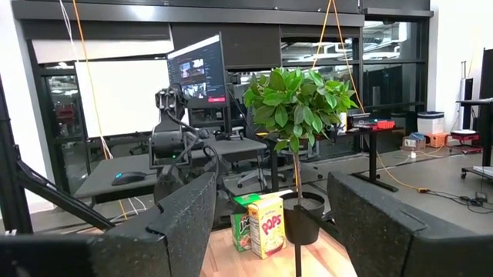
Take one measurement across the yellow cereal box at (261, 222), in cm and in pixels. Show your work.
Real size ≈ 8.4 cm
Edge pixels: (249, 221), (283, 225)
Size in the image = √((283 - 249)² + (225 - 221)²) = 34 px
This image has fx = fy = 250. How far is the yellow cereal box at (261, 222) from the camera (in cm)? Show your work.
Distance from the camera = focal length × real size / size in the image = 250 × 8.4 / 34 = 61.8 cm
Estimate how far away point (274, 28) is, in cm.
363.7
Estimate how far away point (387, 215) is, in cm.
6.7
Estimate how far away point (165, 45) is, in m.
3.25
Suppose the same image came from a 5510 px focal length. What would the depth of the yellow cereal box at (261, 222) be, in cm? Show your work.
Distance from the camera = focal length × real size / size in the image = 5510 × 8.4 / 34 = 1361.3 cm
